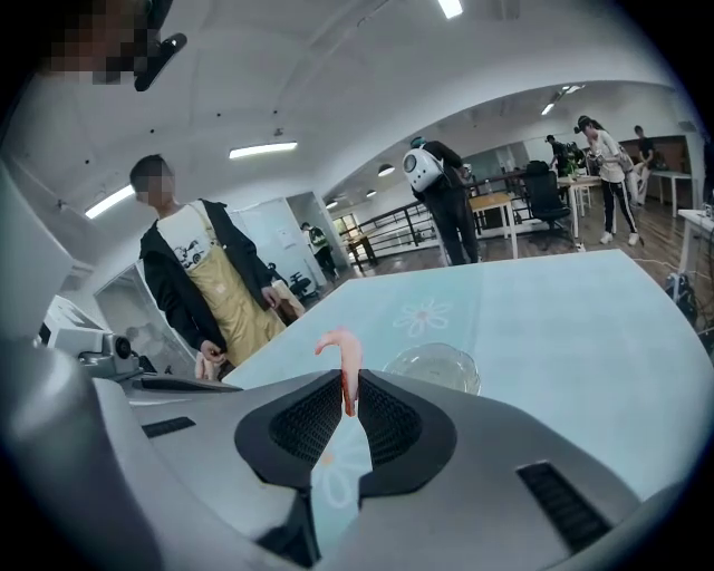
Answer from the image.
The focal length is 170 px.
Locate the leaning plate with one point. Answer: Leaning plate not found
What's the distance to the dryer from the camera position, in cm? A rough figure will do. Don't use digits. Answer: Not in view
